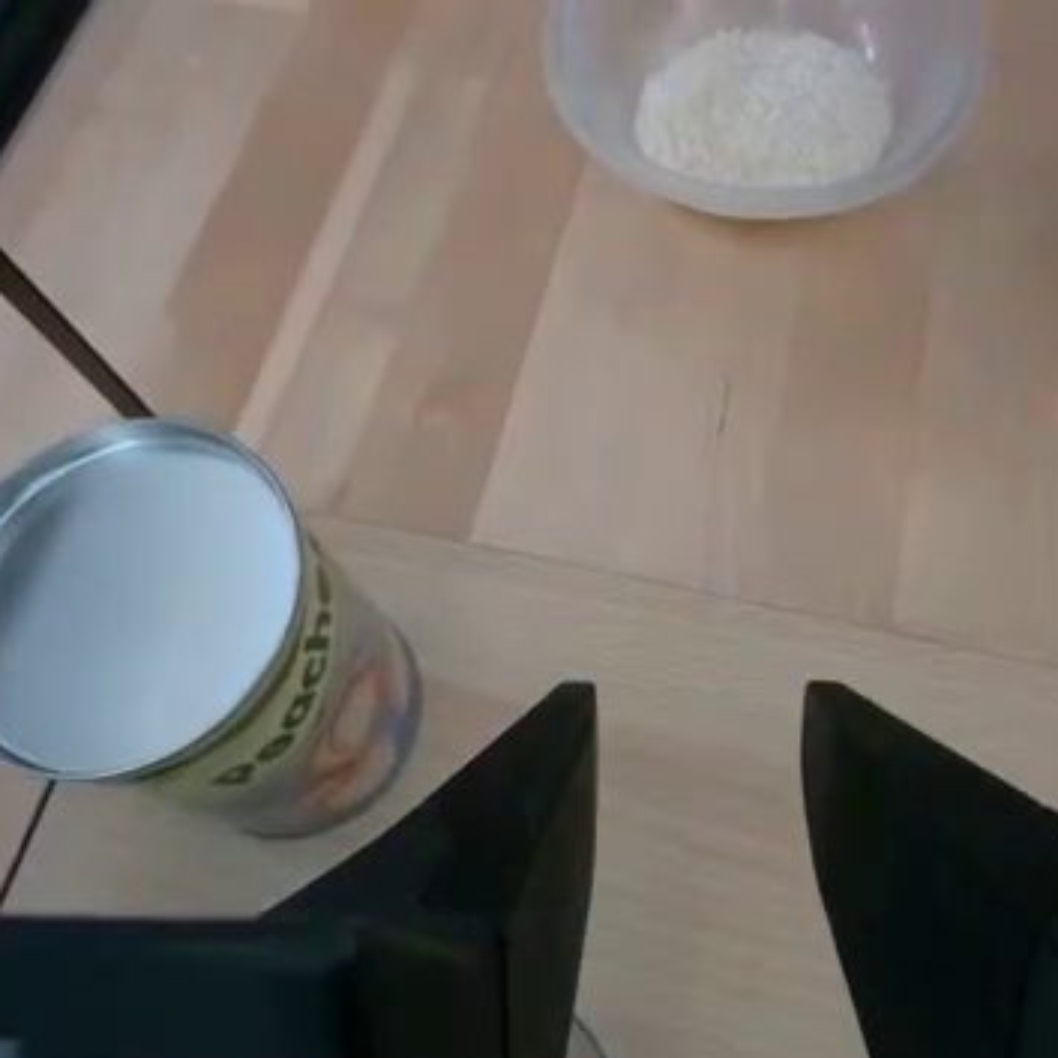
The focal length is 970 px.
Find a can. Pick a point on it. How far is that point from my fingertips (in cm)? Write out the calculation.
Where the fingertips would meet: pixel (694, 720), depth ≈ 11.0 cm
Can: pixel (166, 657), depth ≈ 17.1 cm
Forward = object depth - fingertip depth = 17.1 - 11.0 = 6.1 cm
Right of the fingertips ≈ -8.7 cm
Down from the fingertips ≈ 0.0 cm
Straight-line distance = sqrt(forward^2 + right^2 + down^2) = sqrt(6.1^2 + (-8.7)^2 + 0.0^2) = 10.6 cm
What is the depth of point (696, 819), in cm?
24.7
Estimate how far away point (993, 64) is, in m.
0.401
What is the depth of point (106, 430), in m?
0.184
